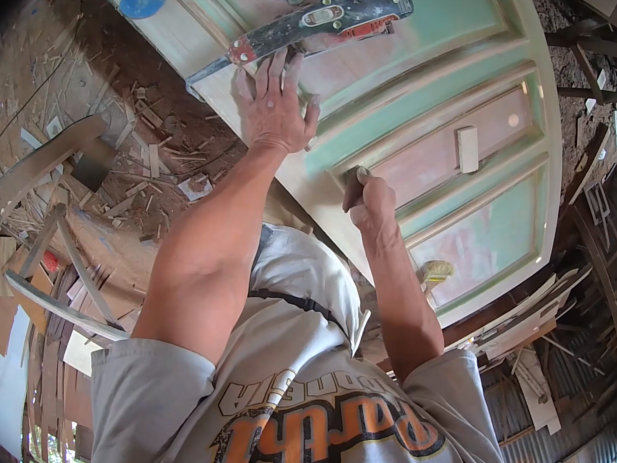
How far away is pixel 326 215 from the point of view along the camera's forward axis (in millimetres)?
557

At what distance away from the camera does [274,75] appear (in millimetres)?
340

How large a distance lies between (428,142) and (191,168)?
1202 mm

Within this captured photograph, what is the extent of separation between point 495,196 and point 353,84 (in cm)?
49.1

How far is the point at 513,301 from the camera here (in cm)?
97.9

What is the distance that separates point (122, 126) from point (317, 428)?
4.983ft

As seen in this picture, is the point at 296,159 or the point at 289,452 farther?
the point at 296,159

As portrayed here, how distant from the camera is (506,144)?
17.88 inches

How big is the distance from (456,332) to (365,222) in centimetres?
117.5

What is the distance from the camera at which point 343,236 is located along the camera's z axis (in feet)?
1.92

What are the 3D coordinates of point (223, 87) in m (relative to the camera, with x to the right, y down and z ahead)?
(-0.152, -0.251, 0.373)

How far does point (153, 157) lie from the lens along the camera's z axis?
118.4cm

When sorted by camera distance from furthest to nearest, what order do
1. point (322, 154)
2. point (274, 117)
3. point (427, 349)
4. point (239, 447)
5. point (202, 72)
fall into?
1. point (322, 154)
2. point (274, 117)
3. point (427, 349)
4. point (202, 72)
5. point (239, 447)

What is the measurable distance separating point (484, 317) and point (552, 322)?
842 millimetres

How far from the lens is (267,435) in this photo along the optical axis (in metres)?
0.15

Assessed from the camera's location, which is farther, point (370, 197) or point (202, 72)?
point (370, 197)

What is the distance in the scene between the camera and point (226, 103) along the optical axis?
0.39m

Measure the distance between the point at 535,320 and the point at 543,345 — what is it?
1.95 meters

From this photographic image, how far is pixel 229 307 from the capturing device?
0.711 ft

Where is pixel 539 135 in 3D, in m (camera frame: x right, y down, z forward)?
(0.604, -0.268, 0.423)

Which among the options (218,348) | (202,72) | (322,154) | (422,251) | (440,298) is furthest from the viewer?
(440,298)

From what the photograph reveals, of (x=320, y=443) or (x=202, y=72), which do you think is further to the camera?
(x=202, y=72)

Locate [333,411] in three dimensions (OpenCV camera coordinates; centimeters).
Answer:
(2.0, 16.1, 18.5)
